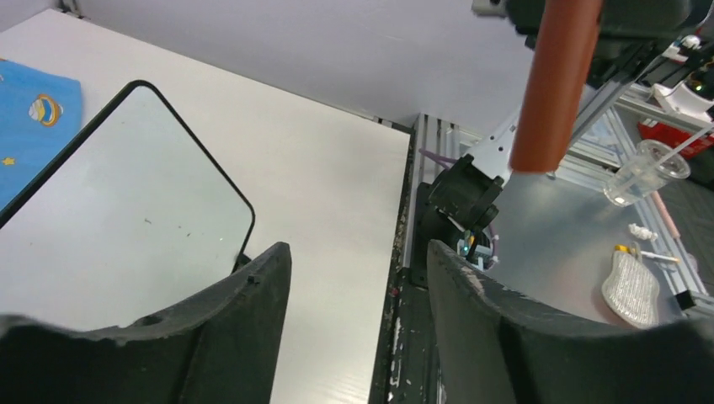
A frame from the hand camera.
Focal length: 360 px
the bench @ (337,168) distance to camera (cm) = 60.7
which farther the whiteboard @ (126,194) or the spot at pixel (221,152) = spot at pixel (221,152)
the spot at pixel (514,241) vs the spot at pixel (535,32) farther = spot at pixel (514,241)
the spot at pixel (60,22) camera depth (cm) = 63.9
